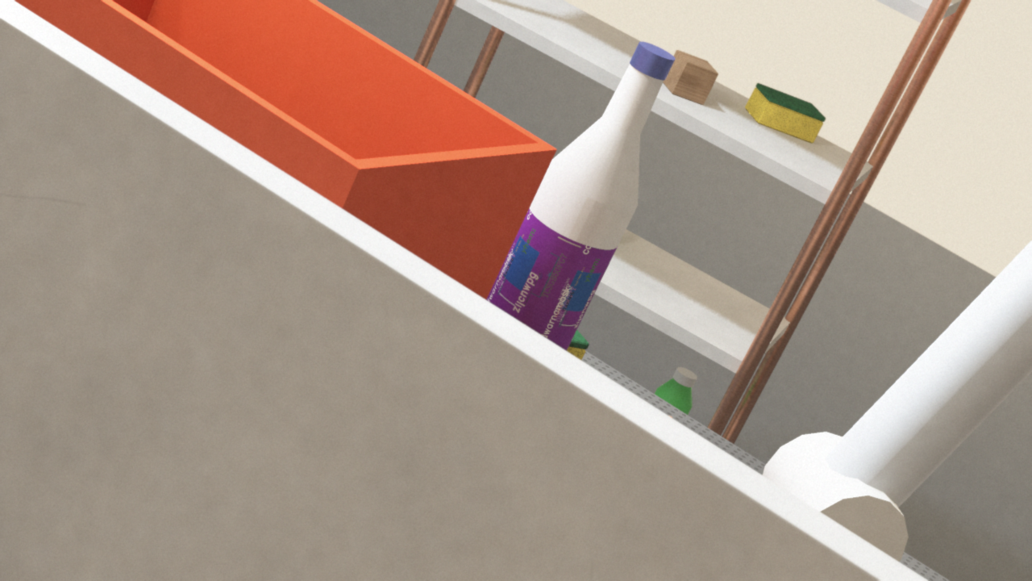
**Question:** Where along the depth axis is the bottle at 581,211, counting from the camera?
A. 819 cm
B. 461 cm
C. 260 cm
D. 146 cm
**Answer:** D. 146 cm

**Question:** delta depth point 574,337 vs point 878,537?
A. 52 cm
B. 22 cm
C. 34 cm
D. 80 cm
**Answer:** C. 34 cm

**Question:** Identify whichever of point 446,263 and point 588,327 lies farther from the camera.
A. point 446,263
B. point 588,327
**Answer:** B. point 588,327

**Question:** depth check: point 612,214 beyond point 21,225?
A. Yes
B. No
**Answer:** A. Yes

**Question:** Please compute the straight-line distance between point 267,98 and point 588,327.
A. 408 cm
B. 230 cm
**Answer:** B. 230 cm

